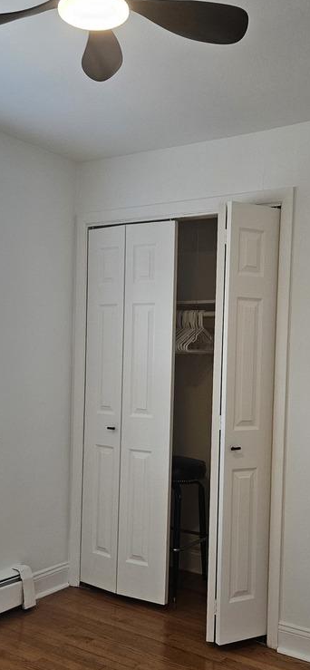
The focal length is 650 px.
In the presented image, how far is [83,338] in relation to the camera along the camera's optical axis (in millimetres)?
4026

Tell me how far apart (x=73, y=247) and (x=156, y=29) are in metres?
1.91

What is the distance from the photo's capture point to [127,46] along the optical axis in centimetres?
249

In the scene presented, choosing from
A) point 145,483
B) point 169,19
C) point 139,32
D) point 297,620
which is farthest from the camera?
point 145,483

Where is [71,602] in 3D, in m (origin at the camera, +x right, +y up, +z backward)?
(-0.49, -1.55, -3.71)

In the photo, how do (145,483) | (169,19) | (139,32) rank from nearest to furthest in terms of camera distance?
(169,19), (139,32), (145,483)

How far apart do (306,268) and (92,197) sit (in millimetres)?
1501

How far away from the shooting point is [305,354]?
3.18 meters

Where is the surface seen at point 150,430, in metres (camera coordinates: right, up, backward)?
(-0.02, -0.54, -3.69)

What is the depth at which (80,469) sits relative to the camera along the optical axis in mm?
4013

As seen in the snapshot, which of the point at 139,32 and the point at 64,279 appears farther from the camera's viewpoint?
the point at 64,279

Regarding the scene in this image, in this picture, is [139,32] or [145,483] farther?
[145,483]

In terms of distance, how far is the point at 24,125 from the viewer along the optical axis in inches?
137

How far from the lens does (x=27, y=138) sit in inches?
145

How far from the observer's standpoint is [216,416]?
3.25m

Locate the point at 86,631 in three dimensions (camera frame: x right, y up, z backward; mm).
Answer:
(-355, -1535, -3315)

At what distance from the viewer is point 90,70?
82.9 inches

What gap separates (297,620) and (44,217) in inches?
103

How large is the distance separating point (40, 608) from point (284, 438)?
1.69 meters

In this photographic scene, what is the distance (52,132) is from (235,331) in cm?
147

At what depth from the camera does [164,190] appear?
3734 millimetres

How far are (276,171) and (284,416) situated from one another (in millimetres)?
1237

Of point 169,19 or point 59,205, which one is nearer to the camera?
point 169,19
